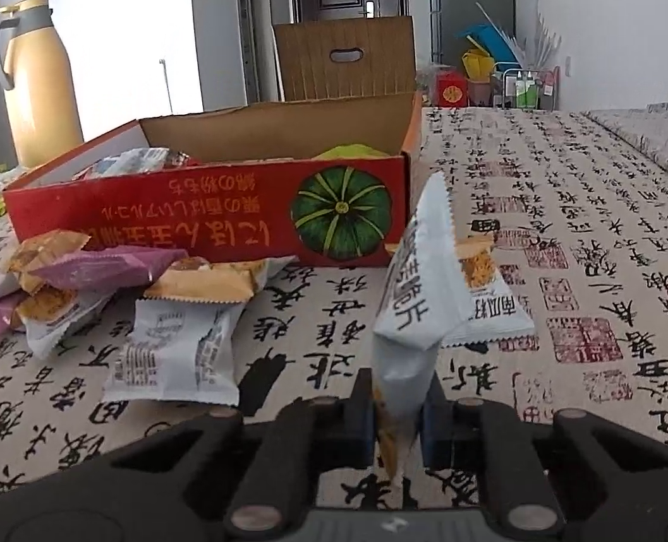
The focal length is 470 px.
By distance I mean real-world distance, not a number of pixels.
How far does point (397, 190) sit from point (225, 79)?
3175 millimetres

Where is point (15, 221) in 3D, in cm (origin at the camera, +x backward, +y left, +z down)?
(-31.6, 26.1, -3.9)

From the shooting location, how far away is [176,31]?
2.494 metres

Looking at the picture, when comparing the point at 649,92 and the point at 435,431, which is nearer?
the point at 435,431

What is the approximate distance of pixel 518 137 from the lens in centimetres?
52.0

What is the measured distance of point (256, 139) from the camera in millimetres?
481

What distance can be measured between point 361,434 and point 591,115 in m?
0.703

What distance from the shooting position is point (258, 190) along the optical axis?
0.263 m

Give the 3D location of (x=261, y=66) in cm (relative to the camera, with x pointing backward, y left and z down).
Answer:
(-374.1, 65.6, -173.9)

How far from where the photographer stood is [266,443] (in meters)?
0.078

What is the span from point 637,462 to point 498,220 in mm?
276

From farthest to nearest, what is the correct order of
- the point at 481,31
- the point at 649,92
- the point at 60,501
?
the point at 481,31 > the point at 649,92 > the point at 60,501

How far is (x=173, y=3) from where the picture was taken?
7.892 feet

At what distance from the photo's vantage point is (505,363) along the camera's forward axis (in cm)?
19.3

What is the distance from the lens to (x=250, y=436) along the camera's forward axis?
8.7cm

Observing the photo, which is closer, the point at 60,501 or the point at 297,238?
the point at 60,501

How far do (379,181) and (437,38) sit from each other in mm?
2955

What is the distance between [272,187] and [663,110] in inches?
26.70

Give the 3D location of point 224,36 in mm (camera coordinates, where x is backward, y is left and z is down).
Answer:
(-2944, 812, -1625)

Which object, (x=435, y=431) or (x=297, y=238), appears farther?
(x=297, y=238)

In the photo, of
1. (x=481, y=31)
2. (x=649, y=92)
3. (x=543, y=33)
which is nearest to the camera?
(x=649, y=92)

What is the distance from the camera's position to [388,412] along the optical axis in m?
0.106

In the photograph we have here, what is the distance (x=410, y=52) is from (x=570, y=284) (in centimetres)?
112.8
